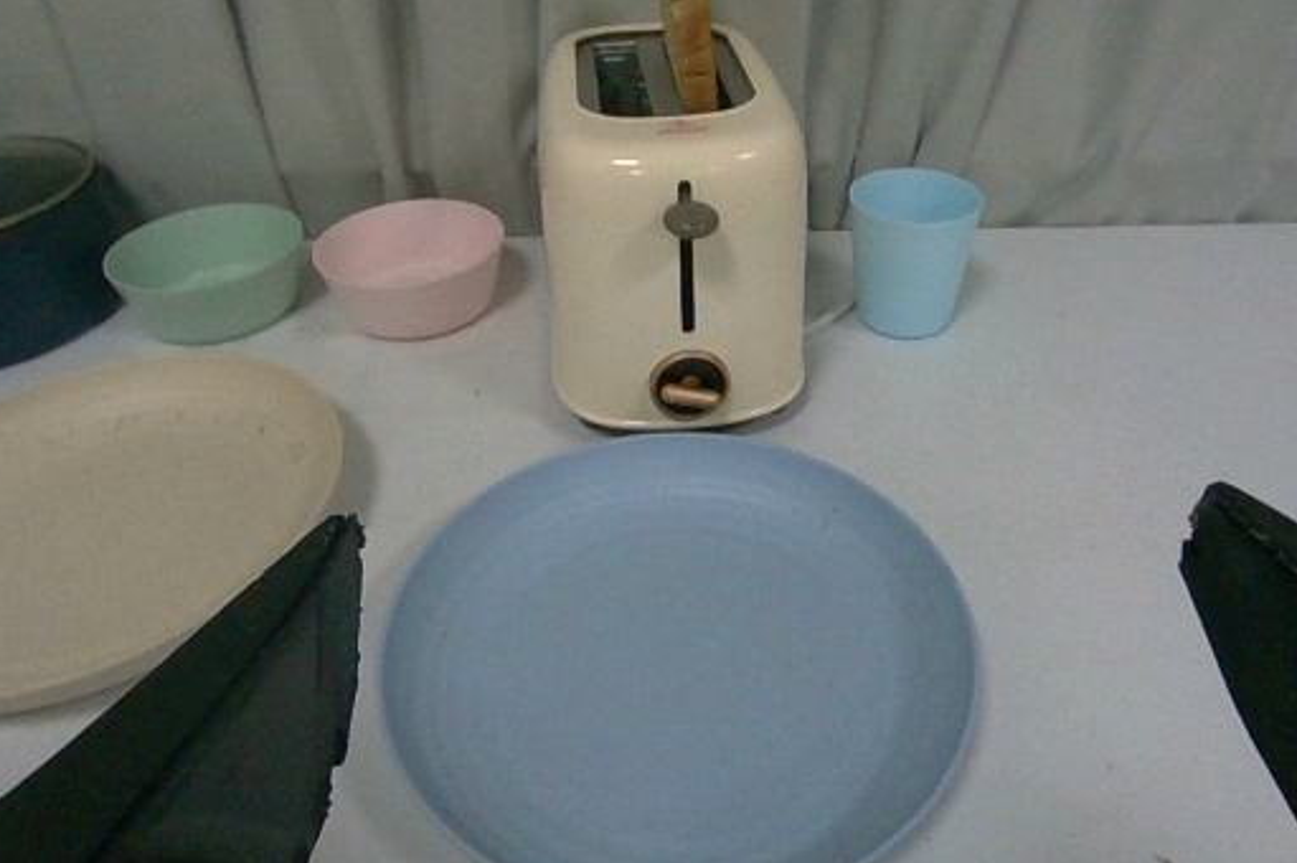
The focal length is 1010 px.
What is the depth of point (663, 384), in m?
0.492
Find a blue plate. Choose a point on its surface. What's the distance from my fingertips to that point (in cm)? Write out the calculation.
Where the fingertips would meet: at (730, 521), depth ≈ 10.0 cm
Blue plate: at (676, 666), depth ≈ 39.1 cm
Ahead = object depth - fingertip depth = 39.1 - 10.0 = 29.1 cm
Right of the fingertips ≈ 0.2 cm
Down from the fingertips ≈ 12.2 cm
Straight-line distance = √(ahead² + right² + down²) = √(29.1² + 0.2² + 12.2²) = 31.6 cm
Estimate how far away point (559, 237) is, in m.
0.480
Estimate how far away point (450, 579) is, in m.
0.418
